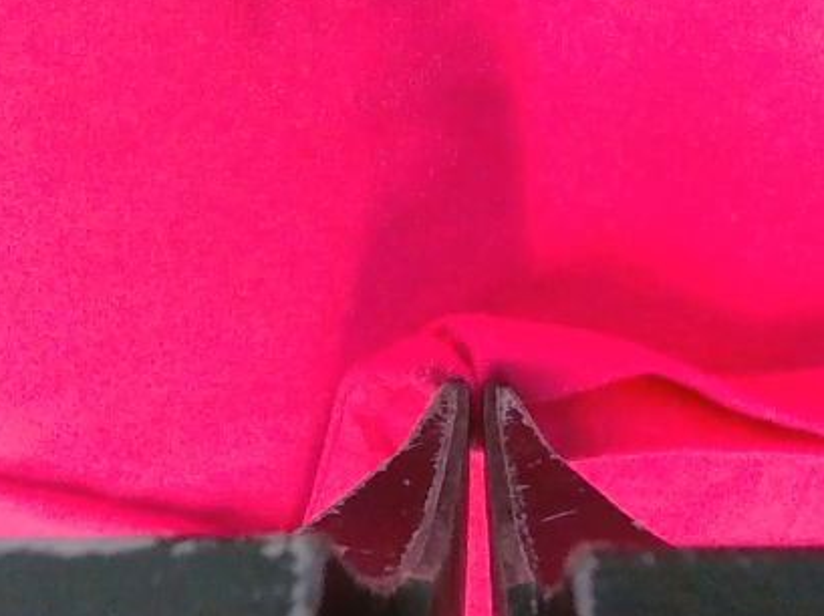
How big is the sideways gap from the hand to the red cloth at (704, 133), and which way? 46 millimeters right, more or less.
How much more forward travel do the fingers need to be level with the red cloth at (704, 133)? 44 millimeters along the approach axis.
